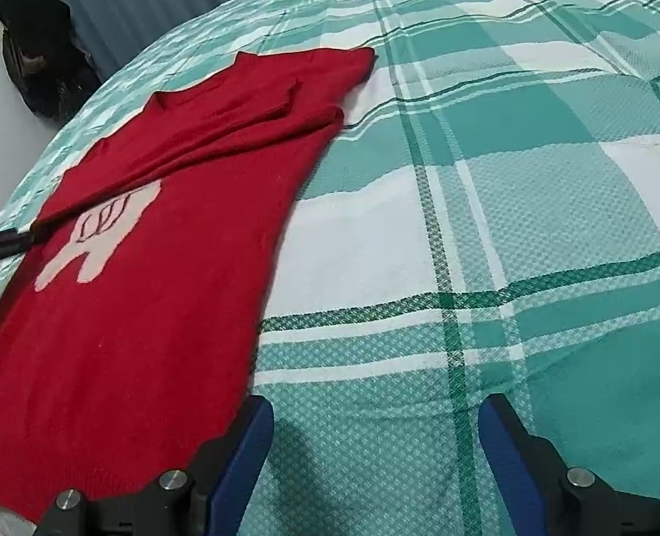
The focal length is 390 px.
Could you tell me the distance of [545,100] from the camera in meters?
0.190

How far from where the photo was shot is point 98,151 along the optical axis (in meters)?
0.433

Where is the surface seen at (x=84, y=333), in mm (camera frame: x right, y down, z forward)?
(-141, 33, 186)

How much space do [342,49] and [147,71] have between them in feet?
2.120

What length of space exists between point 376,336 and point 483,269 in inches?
1.83

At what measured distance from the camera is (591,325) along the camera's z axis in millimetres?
104

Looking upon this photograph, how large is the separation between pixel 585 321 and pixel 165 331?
16.9 centimetres

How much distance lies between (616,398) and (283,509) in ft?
0.362

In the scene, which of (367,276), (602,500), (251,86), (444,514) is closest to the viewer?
(602,500)

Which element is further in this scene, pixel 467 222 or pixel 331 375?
pixel 467 222

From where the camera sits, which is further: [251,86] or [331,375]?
[251,86]

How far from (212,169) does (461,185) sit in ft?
0.569

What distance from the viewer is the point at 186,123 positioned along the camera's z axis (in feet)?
1.190

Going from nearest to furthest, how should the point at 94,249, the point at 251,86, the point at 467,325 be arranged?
the point at 467,325 → the point at 94,249 → the point at 251,86

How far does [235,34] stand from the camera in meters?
0.624

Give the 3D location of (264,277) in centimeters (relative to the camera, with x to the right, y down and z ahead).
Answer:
(-2.9, 0.4, 16.9)

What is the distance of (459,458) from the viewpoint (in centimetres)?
9.8

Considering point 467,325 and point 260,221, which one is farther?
point 260,221

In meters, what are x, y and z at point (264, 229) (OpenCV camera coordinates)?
(-0.032, -0.019, 0.187)

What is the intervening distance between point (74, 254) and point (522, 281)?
30.0 centimetres

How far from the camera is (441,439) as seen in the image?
4.04 inches

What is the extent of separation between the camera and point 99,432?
141 millimetres

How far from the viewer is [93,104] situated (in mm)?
871
